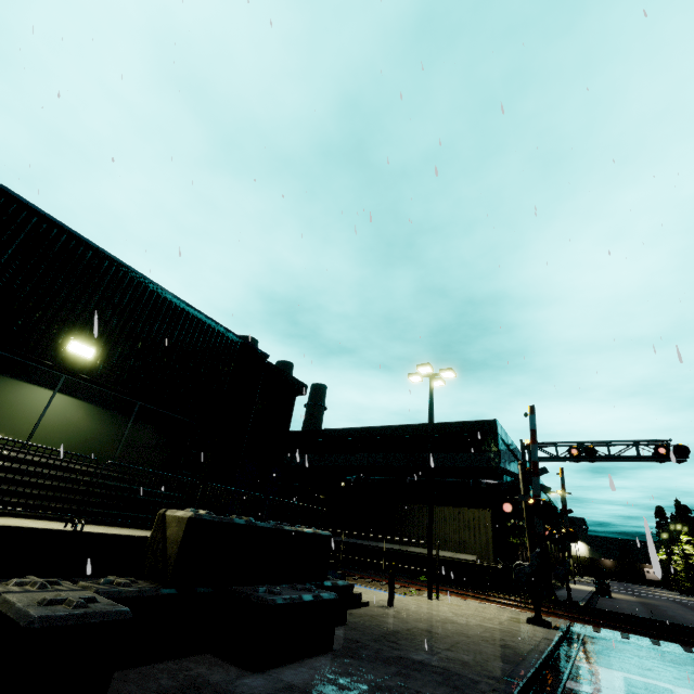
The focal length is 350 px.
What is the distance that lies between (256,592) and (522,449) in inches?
880

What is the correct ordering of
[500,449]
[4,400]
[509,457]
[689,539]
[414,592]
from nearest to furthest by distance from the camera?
[4,400] → [414,592] → [500,449] → [509,457] → [689,539]

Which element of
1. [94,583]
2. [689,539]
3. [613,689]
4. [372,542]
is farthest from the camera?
[689,539]

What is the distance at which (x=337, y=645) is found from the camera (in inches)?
255

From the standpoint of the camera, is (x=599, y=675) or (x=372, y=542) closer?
(x=599, y=675)

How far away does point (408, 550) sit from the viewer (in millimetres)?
21094

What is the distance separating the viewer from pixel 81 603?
11.7 ft

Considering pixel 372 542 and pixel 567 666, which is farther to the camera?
pixel 372 542

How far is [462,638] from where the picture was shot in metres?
8.33

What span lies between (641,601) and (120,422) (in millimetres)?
48274

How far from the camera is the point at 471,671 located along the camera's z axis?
605cm

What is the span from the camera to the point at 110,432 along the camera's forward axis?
721cm

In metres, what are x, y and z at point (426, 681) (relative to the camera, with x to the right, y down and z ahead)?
(1.22, 5.14, 5.33)

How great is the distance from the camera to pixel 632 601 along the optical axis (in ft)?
105

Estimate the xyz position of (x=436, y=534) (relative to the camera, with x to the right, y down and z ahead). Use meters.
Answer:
(5.37, 11.24, 20.84)

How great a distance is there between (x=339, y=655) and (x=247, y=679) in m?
2.05

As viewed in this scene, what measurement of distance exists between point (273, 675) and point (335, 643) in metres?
2.22

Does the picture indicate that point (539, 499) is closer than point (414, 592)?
Yes

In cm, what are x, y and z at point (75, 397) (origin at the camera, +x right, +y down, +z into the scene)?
(-533, 99, 680)

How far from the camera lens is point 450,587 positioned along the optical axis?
17406 mm

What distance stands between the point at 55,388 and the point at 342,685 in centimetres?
690

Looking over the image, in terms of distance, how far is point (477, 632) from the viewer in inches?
359

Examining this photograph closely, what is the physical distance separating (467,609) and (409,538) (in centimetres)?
930
